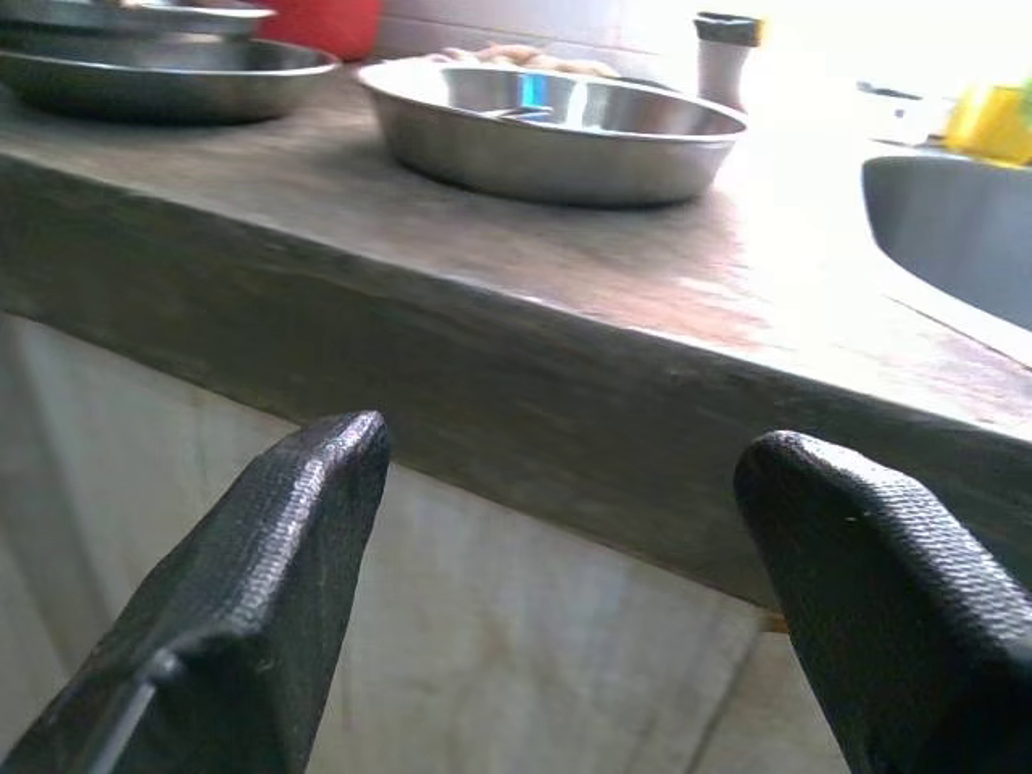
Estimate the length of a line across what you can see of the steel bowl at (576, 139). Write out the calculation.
Real span: about 14.5 cm
Edges: (379, 118), (724, 156)
Apparent span = sqrt((724 - 379)^2 + (156 - 118)^2) = 347 px
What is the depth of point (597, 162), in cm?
24.6
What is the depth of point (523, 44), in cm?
70.2
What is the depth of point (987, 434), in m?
0.15
